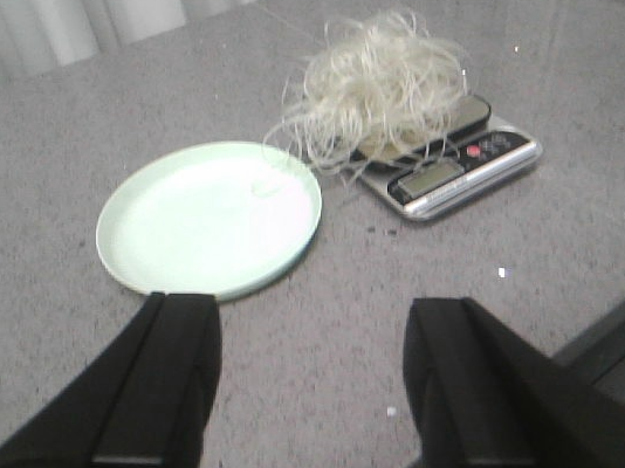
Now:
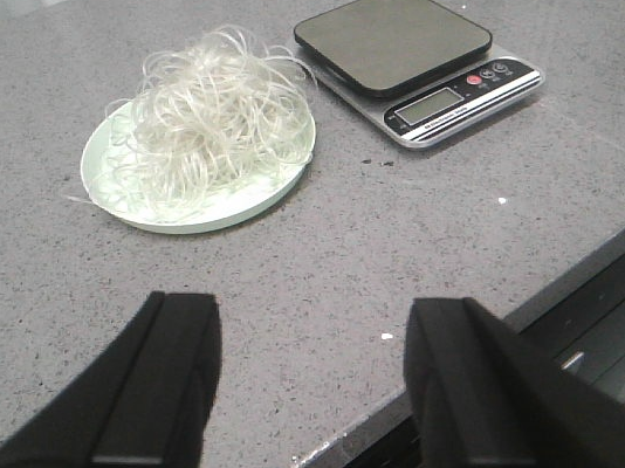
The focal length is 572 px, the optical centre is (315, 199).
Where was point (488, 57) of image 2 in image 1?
[487, 128]
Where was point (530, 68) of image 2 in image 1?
[527, 139]
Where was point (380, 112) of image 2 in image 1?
[384, 182]
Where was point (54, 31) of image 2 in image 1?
[70, 91]
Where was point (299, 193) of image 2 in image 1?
[305, 262]
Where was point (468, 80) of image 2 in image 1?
[468, 151]
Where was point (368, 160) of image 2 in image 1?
[372, 230]
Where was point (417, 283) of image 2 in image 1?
hidden
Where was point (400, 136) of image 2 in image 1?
[403, 206]
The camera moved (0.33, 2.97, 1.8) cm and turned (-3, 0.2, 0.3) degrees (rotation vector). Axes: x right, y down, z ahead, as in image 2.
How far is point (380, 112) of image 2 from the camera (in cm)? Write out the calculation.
In image 1: (384, 182)
Lens distortion: small
With the camera's turn undone = (384, 182) rotated by (3, -0.2, -0.3) degrees = (382, 152)
Shift in y = 152 − 112 = 40 px
Pixels from centre = 152 − 199 = -47 px
Depth = (focal length × move down − pixels from centre × move ahead) ÷ shift = (572 × 2.97 − (-47) × 1.8) ÷ 40 = (1698.84 − (-84.6)) ÷ 40 = 1783.44 ÷ 40 = 44.6 cm
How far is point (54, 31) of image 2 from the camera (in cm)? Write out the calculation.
In image 1: (70, 91)
Lens distortion: small
With the camera's turn undone = (70, 91) rotated by (3, -0.2, -0.3) degrees = (64, 61)
Shift in y = 61 − 31 = 30 px
Pixels from centre = 61 − 199 = -138 px
Depth = (focal length × move down − pixels from centre × move ahead) ÷ shift = (572 × 2.97 − (-138) × 1.8) ÷ 30 = (1698.84 − (-248.4)) ÷ 30 = 1947.24 ÷ 30 = 64.9 cm
